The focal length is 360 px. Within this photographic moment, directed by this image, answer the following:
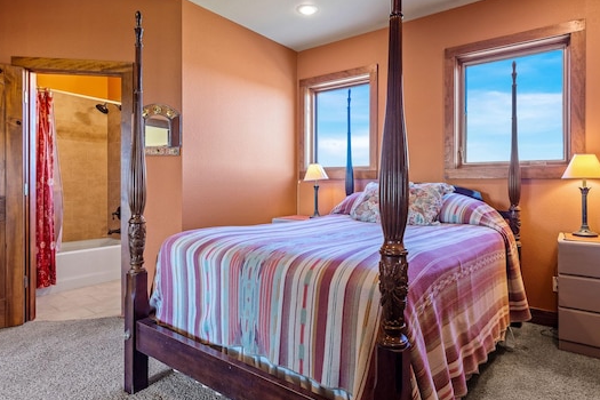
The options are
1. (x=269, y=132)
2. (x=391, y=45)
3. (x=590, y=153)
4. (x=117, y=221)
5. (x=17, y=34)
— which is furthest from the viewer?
(x=117, y=221)

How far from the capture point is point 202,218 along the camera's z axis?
334 cm

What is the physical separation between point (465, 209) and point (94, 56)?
3197 millimetres

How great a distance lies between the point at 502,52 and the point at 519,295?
201cm

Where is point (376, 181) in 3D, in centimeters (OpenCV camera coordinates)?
(77, -19, 353)

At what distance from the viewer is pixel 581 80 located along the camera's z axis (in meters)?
2.51

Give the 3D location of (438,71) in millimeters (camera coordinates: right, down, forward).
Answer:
(1274, -1184, 3178)

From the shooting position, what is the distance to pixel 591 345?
7.13ft

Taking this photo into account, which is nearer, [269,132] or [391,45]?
[391,45]

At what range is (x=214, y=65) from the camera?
3377mm

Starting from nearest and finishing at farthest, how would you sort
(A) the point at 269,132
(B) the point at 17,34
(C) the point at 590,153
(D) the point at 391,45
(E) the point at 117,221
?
(D) the point at 391,45, (C) the point at 590,153, (B) the point at 17,34, (A) the point at 269,132, (E) the point at 117,221

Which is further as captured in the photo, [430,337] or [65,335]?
[65,335]

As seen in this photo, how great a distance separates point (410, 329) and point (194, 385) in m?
1.37

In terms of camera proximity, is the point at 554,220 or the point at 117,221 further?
the point at 117,221

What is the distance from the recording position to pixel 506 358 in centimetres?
219

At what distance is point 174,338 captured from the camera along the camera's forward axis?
1.76 metres

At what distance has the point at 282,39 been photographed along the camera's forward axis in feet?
12.9

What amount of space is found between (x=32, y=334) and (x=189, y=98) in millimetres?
2129

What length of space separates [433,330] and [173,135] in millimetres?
2613

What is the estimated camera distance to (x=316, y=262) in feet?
4.54

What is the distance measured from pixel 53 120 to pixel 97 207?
130cm

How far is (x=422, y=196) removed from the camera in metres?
2.74

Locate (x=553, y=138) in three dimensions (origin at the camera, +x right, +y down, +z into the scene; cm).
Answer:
(204, -49, 275)
